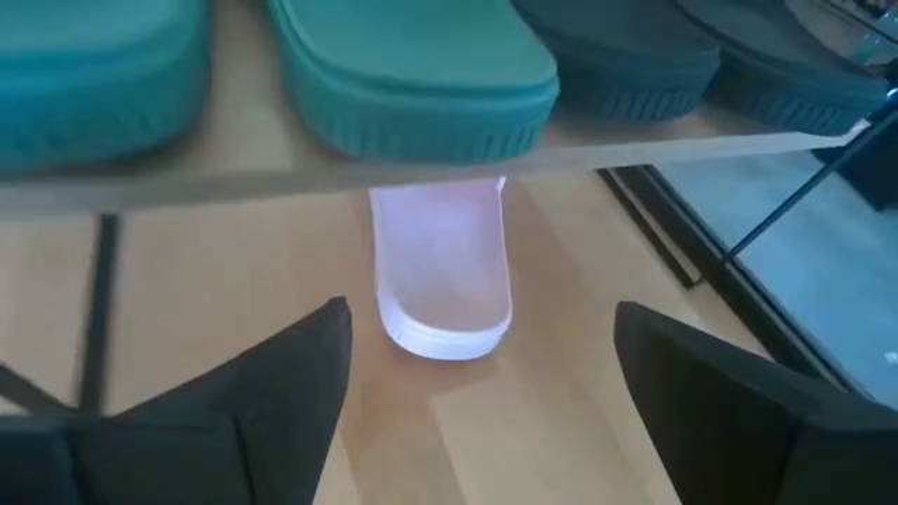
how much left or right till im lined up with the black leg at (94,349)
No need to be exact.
0.19 m to the left to line up with the black leg at (94,349).
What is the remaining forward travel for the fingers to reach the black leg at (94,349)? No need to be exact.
0.10 m forward.
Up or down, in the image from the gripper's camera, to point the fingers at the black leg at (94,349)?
Down, as the camera sees it.
